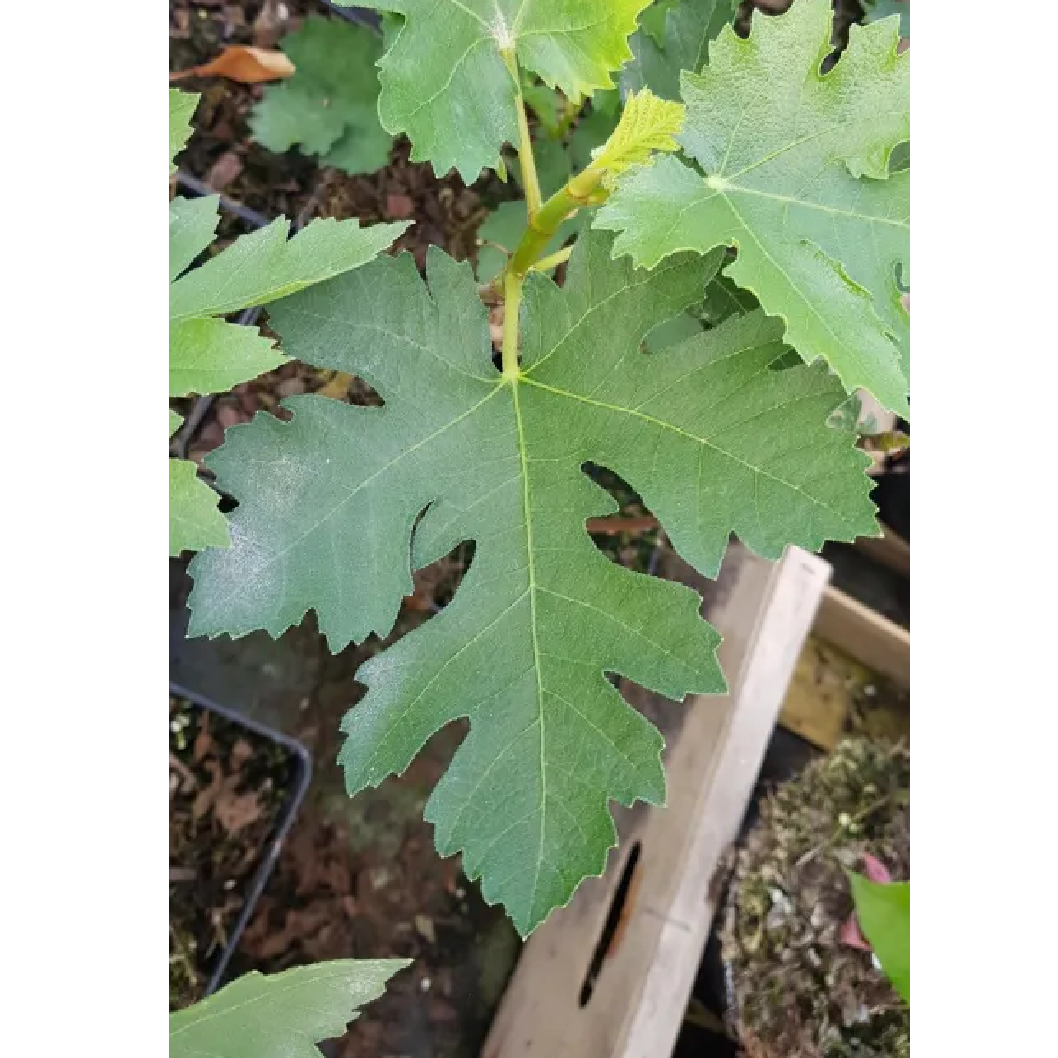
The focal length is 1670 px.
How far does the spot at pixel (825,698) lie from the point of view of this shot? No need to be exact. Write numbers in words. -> sixty-three centimetres
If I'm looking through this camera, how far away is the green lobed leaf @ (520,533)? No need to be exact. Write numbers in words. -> forty-three centimetres
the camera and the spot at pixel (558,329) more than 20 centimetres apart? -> yes
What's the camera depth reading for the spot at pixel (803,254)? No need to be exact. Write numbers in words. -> forty-one centimetres
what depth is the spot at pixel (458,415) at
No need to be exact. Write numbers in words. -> forty-four centimetres
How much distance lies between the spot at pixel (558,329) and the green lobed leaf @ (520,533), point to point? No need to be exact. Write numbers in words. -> five centimetres
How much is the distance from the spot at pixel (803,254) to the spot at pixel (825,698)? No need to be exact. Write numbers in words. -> twenty-seven centimetres
